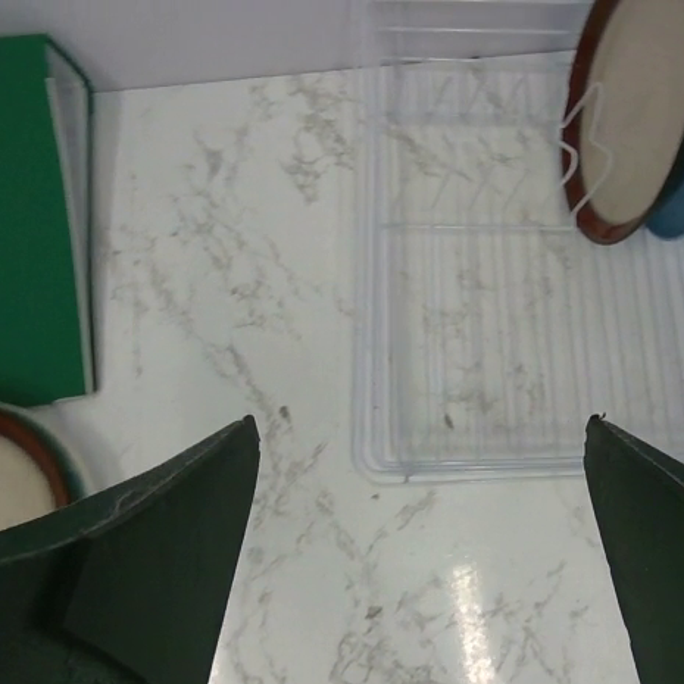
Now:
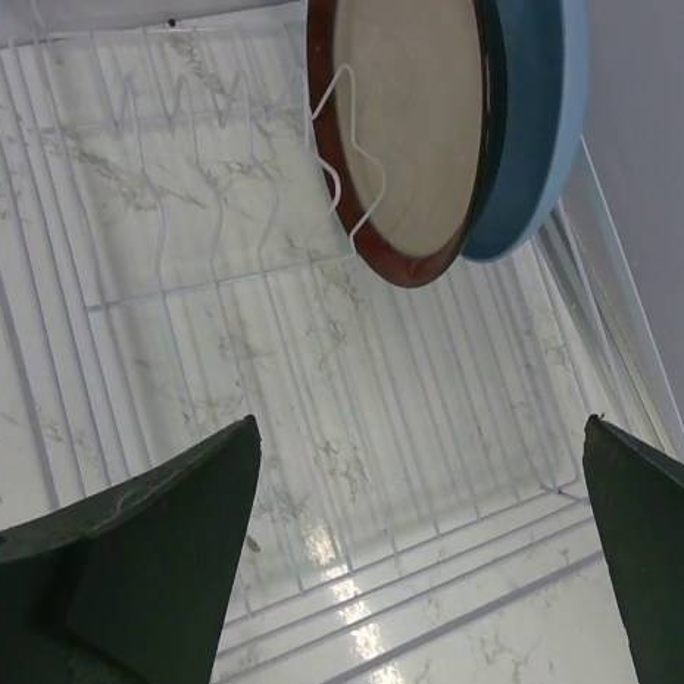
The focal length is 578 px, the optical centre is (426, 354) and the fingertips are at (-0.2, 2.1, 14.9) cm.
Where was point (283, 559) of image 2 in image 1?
[467, 439]
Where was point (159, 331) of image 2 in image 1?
[420, 256]
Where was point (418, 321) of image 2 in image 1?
[614, 293]
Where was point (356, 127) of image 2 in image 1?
[595, 129]
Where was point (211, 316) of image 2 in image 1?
[457, 254]
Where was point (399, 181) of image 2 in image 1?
[618, 167]
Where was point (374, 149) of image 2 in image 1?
[605, 143]
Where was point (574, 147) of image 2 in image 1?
out of view
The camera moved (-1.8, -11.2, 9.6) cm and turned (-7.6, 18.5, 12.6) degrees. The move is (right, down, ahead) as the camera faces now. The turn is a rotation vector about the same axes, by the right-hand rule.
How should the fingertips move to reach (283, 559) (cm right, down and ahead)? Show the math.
Same point in image 1: (467, 439)
Lens distortion: small
Without the rotation = (467, 439) rotated by (7.6, -18.5, -12.6) degrees = (289, 373)
Parallax in y = 373 - 559 = -186 px
Pixels from centre = 373 - 354 = 19 px
Depth = (focal length * move down - pixels from centre * move ahead) / parallax = (578 * (-11.2) - 19 * 9.6) / (-186) = (-6473.6 - 182.4) / (-186) = -6656 / (-186) = 35.8 cm
Right of the camera ≈ -9.0 cm
Down from the camera ≈ 12.8 cm
From the fingertips = (right, down, depth) - fingertips = (-9.0, 12.8, 35.8) - (-0.2, 2.1, 14.9) = (-8.8, 10.7, 20.9) cm
Is that point where the fingertips would close? no
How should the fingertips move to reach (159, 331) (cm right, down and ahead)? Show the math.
Same point in image 1: (420, 256)
Lens distortion: small
Without the rotation = (420, 256) rotated by (7.6, -18.5, -12.6) degrees = (190, 192)
Parallax in y = 192 - 331 = -139 px
Pixels from centre = 192 - 354 = -162 px
Depth = (focal length * move down - pixels from centre * move ahead) / parallax = (578 * (-11.2) - (-162) * 9.6) / (-139) = (-6473.6 - (-1555.2)) / (-139) = -4918.4 / (-139) = 35.4 cm
Right of the camera ≈ -16.5 cm
Down from the camera ≈ -1.4 cm
From the fingertips = (right, down, depth) - fingertips = (-16.5, -1.4, 35.4) - (-0.2, 2.1, 14.9) = (-16.3, -3.5, 20.5) cm
Is that point where the fingertips would close? no
